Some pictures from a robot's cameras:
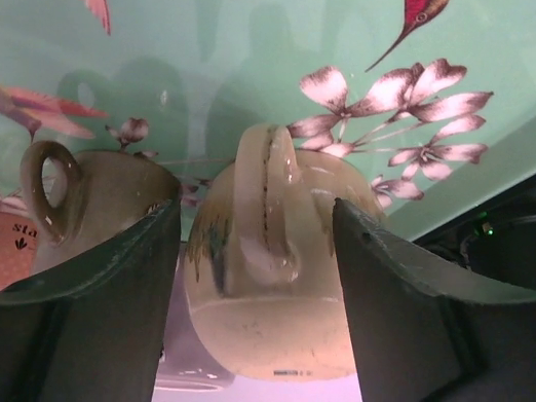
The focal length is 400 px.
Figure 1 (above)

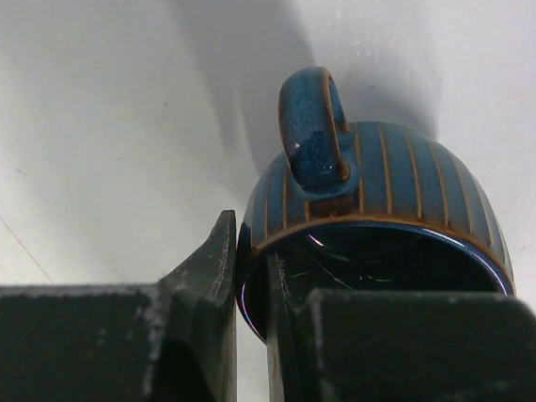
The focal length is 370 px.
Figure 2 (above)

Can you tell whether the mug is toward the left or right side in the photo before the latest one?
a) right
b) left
b
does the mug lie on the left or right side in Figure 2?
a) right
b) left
a
